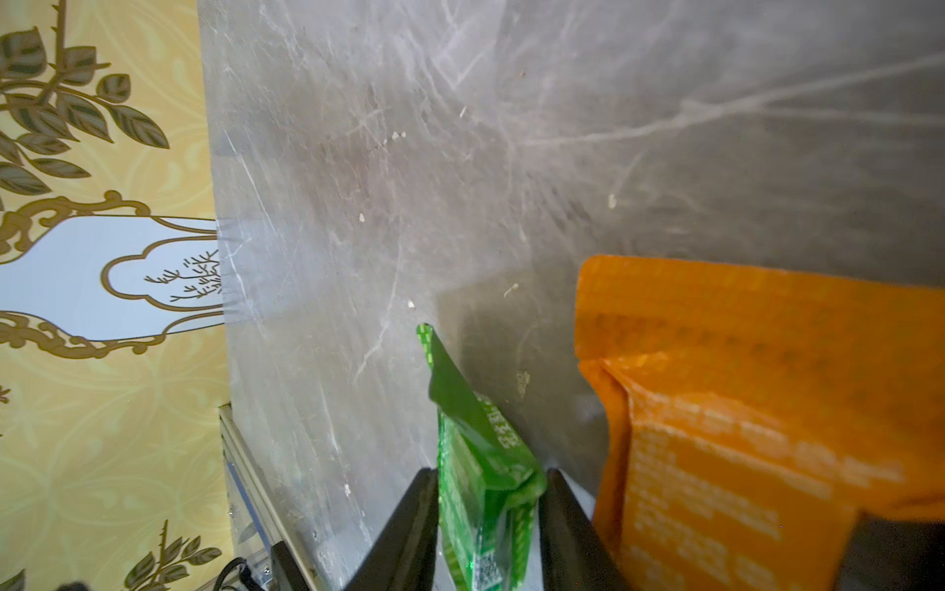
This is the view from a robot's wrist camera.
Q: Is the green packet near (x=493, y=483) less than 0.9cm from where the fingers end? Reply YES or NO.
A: NO
